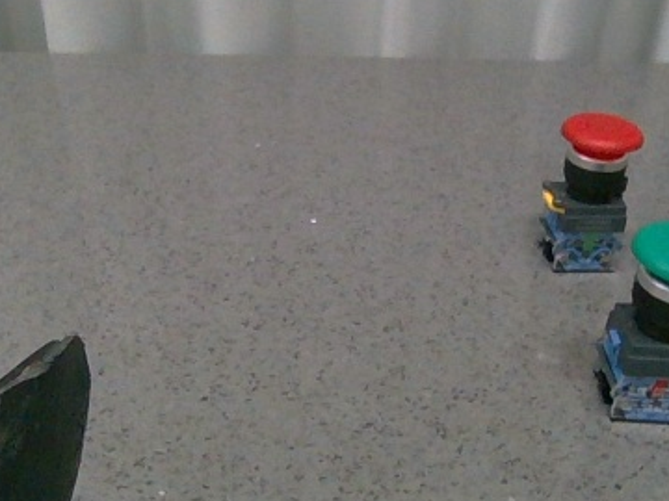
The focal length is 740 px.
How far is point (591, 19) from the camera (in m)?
0.659
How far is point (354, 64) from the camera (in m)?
0.657
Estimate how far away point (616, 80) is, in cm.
62.8
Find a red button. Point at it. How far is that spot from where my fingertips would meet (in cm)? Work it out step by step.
Where the fingertips would meet: pixel (388, 333), depth ≈ 10.2 cm
Red button: pixel (601, 136), depth ≈ 34.9 cm
Forward = object depth − fingertip depth = 34.9 − 10.2 = 24.7 cm
Right of the fingertips ≈ 12.5 cm
Down from the fingertips ≈ -4.8 cm
Distance = √(forward² + right² + down²) = √(24.7² + 12.5² + (-4.8)²) = 28.1 cm
